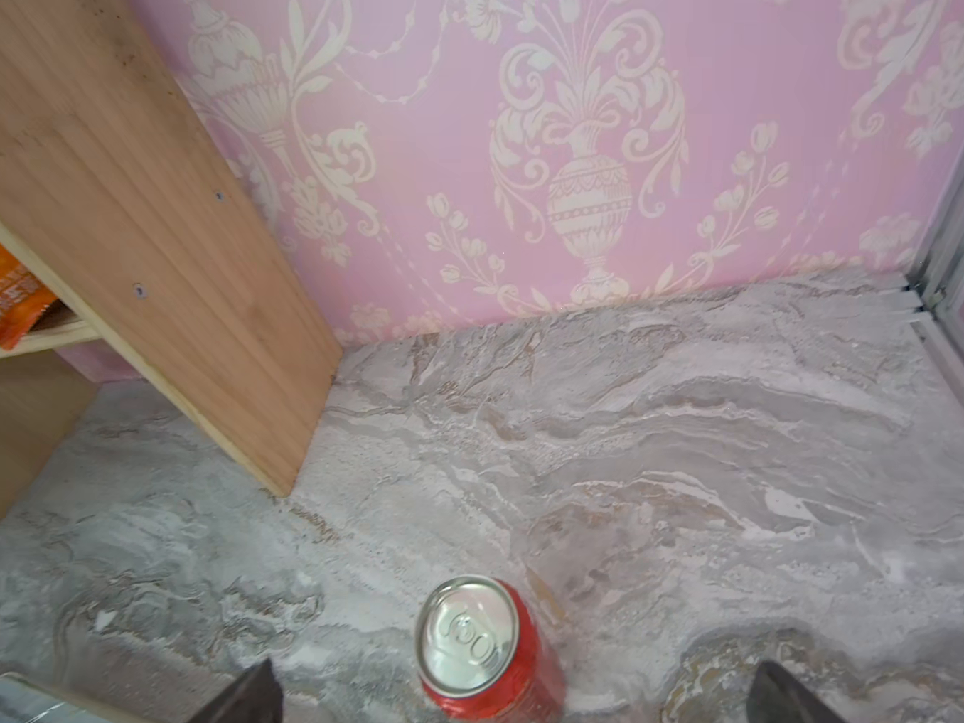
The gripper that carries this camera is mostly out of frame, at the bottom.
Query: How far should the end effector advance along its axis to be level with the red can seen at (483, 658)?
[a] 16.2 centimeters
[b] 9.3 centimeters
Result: b
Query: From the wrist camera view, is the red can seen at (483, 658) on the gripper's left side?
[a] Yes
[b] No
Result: a
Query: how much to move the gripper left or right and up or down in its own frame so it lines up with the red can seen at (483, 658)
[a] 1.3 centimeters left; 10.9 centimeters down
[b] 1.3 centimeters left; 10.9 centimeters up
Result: a
